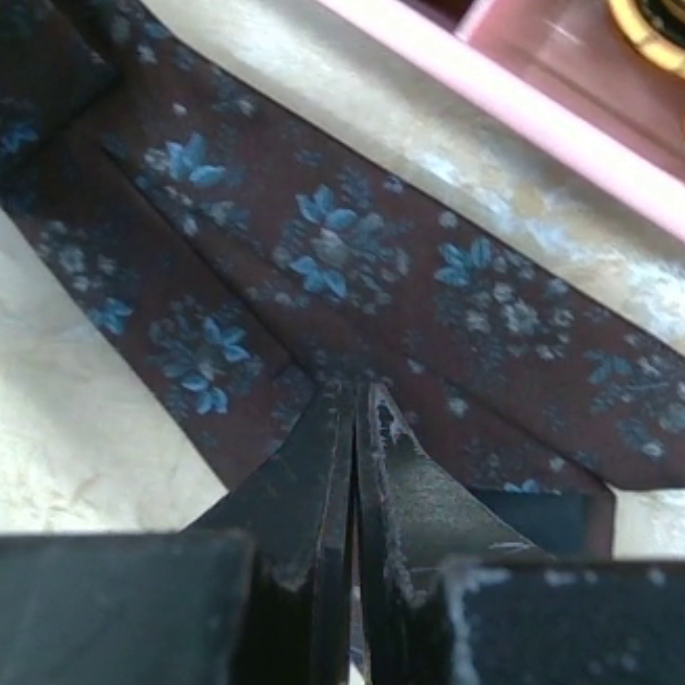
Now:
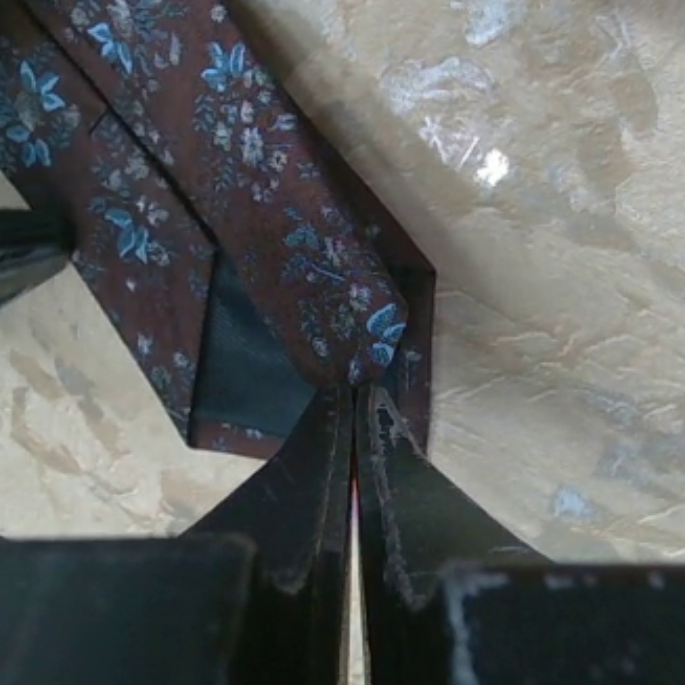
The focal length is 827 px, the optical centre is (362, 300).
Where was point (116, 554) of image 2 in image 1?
on the gripper
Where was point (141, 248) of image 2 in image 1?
hidden
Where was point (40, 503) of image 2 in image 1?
hidden
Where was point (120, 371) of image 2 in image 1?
hidden
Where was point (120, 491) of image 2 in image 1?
hidden
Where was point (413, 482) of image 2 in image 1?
on the gripper
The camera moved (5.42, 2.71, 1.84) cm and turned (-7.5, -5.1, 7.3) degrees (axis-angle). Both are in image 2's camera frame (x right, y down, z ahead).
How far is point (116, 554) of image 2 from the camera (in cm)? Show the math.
Same point in image 1: it moves with the camera, so can't triangulate
Depth ~ 3.4 cm
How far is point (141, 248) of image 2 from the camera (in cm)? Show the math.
Same point in image 1: hidden, so can't triangulate
Depth ~ 18.9 cm
